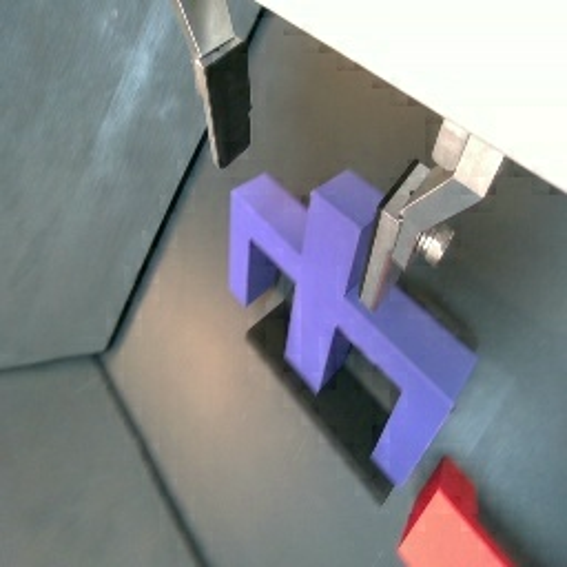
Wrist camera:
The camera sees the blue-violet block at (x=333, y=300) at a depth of 0.19 m.
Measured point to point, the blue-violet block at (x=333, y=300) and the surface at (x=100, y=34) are 0.28 m apart.
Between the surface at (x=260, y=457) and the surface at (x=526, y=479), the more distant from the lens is the surface at (x=260, y=457).
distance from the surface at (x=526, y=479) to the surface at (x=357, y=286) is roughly 0.13 m
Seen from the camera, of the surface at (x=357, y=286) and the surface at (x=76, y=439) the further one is the surface at (x=76, y=439).
